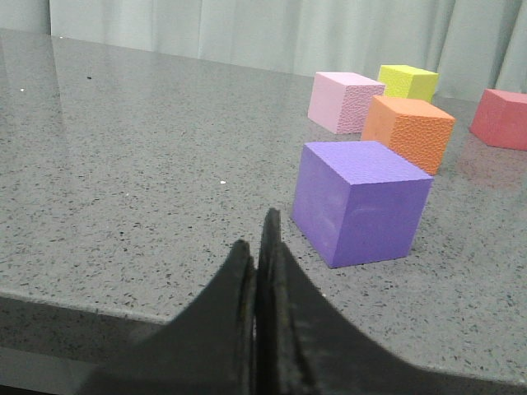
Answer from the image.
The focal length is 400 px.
What depth would a depth sensor at the camera report for the red foam cube at pixel [500, 118]?
about 0.502 m
how wide would u say the smooth block at pixel [361, 195] is
about 0.083 m
Depth of the smooth block at pixel [361, 195] from the viewer?
about 0.230 m
